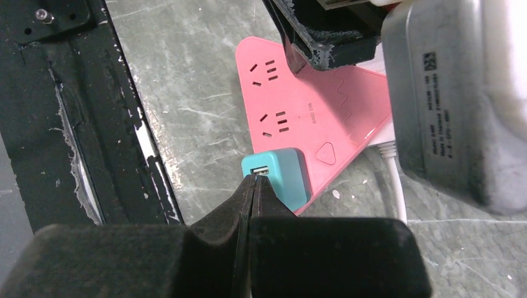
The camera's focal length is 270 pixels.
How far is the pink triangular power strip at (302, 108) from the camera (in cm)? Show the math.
Actual size: about 12.7 cm
Edges: (237, 46), (353, 157)
Apparent size = sqrt((353 - 237)^2 + (157 - 46)^2) = 161 px
Depth = focal length * actual size / apparent size = 270 * 12.7 / 161 = 21.3 cm
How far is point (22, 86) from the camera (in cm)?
23.7
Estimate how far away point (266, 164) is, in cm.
16.1
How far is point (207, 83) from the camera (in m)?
0.248
